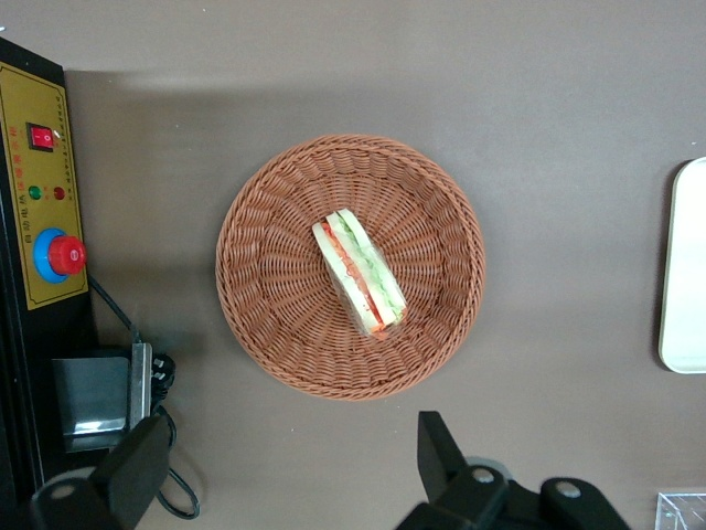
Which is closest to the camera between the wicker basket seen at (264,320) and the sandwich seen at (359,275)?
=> The sandwich
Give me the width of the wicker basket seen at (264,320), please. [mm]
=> 291 mm
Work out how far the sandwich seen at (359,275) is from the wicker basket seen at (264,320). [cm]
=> 14.6 cm
